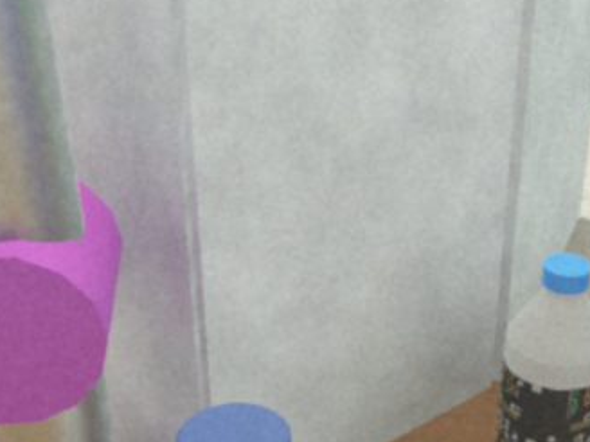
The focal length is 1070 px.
Input: what depth is the bottle @ (553, 394) at
A rough figure will do. Say it as you would aloud.
Output: sixty-six centimetres
Input: What distance separates the point at (114, 327) from the point at (441, 376)? A rough figure will do. Say it as you would aloud.
Output: twenty-four centimetres
Input: I need the actual distance from the point at (328, 69) to the bottle @ (553, 394), not the on-screen one. A rough figure will do. Say it as you would aloud.
Output: twenty-four centimetres
Input: Depth reading at the point at (497, 351)? A rough figure will do. Say it as you would aloud.
Output: eighty-two centimetres
Input: Compute the depth of the point at (114, 327) in camera coordinates. A rough figure will do. Say it as you would aloud.
Output: seventy-three centimetres
Input: How far away from the viewer does the point at (47, 423) sit? A rough figure will do. Say it as you would aloud.
Output: fifty-eight centimetres
Input: Say how far the point at (331, 333) is from the point at (47, 423). A rough figure will do. Say it as you would aloud.
Output: nineteen centimetres
